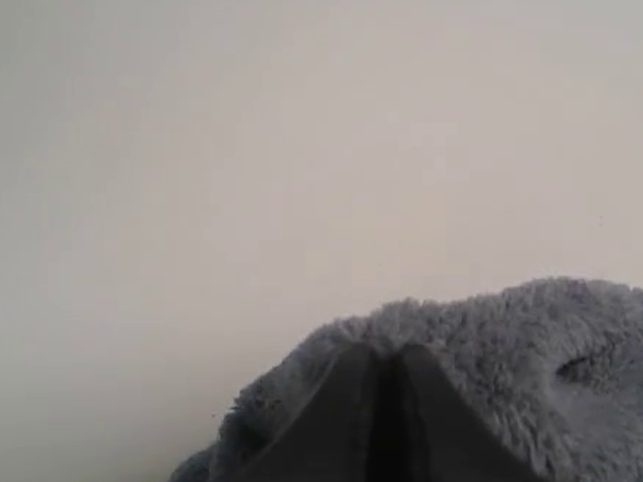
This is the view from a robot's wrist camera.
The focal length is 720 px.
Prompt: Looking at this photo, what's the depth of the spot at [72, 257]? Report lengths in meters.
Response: Approximately 0.375 m.

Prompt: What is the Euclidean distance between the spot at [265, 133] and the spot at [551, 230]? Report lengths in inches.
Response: Approximately 6.7 in.

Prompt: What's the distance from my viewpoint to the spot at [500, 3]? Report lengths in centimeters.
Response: Approximately 47.2 cm.

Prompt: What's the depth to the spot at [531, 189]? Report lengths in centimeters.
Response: Approximately 35.9 cm.

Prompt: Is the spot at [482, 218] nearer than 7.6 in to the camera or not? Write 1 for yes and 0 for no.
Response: 0

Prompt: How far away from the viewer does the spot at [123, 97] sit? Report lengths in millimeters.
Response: Approximately 458 mm.

